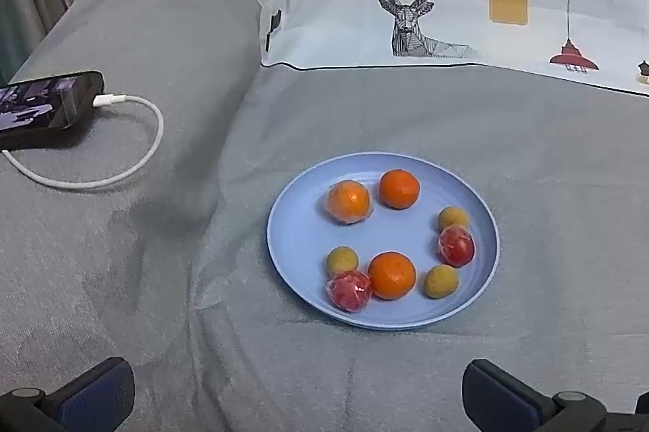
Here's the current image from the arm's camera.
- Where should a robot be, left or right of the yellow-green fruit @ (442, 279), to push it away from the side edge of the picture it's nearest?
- Right
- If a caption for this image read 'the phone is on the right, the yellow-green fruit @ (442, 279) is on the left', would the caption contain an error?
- Yes
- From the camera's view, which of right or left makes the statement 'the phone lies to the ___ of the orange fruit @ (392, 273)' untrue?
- Right
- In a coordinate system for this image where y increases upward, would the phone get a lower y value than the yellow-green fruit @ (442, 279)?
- No
